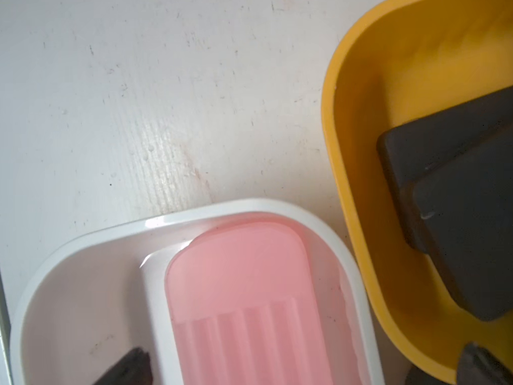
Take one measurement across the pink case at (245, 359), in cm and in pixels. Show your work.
True size ≈ 8.2 cm
Opposite edges: (182, 373), (325, 343)
Size in the image = √((325 - 182)² + (373 - 343)²) = 146 px
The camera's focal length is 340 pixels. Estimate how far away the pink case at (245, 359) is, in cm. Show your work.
Distance = focal length · true size / size in the image = 340 · 8.2 / 146 = 19.1 cm
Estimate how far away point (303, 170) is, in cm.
21.4
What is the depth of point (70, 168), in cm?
21.9
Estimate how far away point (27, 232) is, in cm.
22.0
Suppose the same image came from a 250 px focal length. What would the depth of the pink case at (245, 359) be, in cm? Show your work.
Distance = focal length · true size / size in the image = 250 · 8.2 / 146 = 14.0 cm
